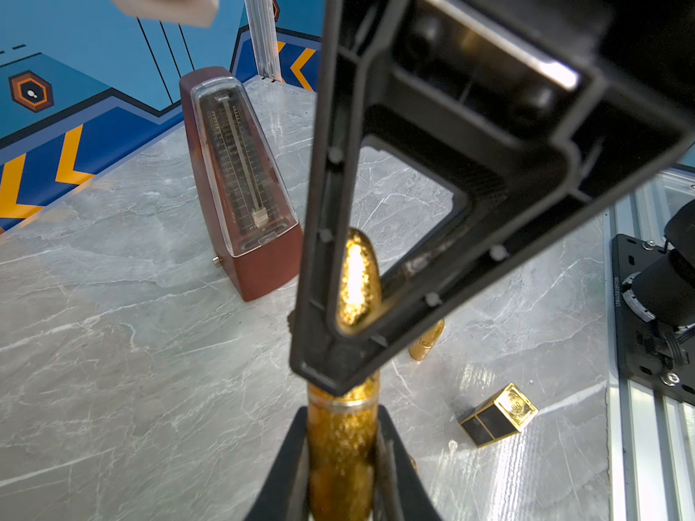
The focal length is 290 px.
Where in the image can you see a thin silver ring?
(357, 405)

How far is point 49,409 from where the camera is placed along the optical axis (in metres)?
0.265

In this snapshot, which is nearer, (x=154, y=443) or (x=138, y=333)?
(x=154, y=443)

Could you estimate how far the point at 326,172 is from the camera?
5.6 cm

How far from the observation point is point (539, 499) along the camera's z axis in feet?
0.798

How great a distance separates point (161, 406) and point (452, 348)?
287 millimetres

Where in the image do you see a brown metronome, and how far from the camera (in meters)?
[241,180], 0.255 meters

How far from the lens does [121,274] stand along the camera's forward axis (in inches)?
13.72

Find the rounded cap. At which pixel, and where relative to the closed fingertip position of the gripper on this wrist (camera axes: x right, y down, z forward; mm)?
[357, 280], offset (4, -44, -23)

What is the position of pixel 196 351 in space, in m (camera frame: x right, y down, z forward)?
(-0.155, 0.086, 0.300)

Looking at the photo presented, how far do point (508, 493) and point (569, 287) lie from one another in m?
0.235

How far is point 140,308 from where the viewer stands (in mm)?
325

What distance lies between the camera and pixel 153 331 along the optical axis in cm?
31.0

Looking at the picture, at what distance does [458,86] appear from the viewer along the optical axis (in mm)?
52

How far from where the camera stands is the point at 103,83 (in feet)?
1.463

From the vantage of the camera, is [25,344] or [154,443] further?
[25,344]

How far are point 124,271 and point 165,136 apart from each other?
11.24 inches

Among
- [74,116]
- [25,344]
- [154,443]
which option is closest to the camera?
[154,443]

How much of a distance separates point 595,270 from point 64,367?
60.9 cm

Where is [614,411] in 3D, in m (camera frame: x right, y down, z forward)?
(0.254, 0.134, 0.285)
